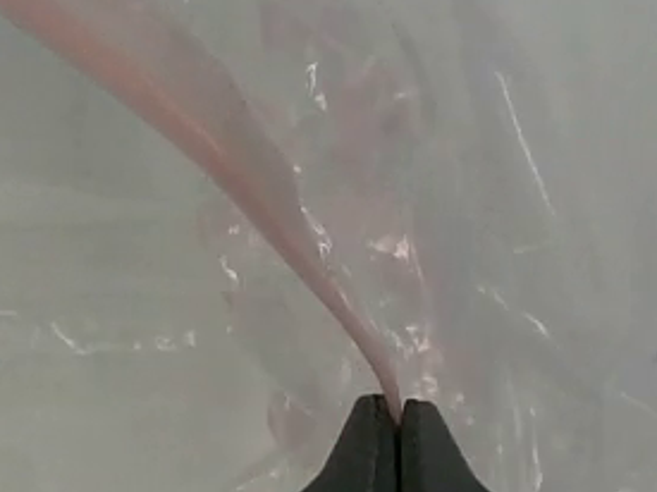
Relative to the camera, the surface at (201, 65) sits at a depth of 38 centimeters.
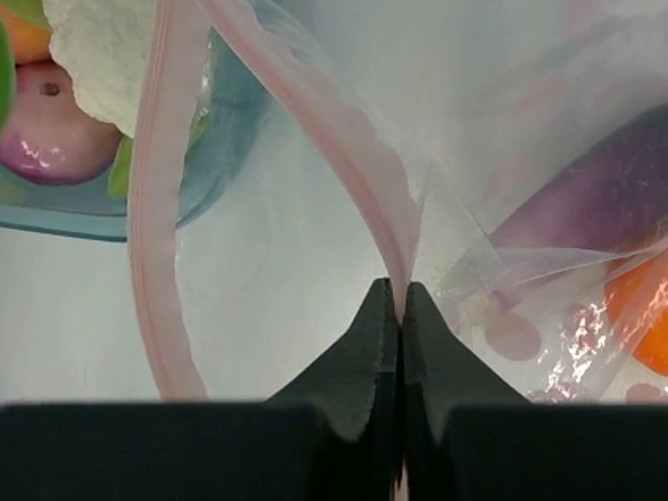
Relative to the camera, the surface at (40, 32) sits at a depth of 36 centimeters.
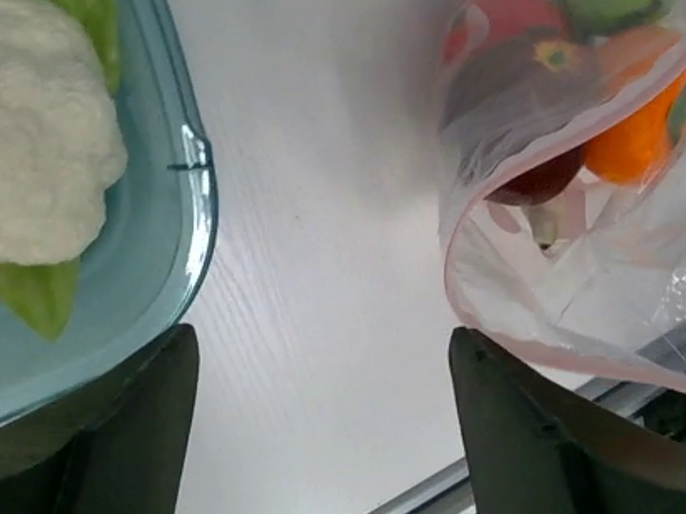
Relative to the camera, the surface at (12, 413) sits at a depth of 27 centimeters.
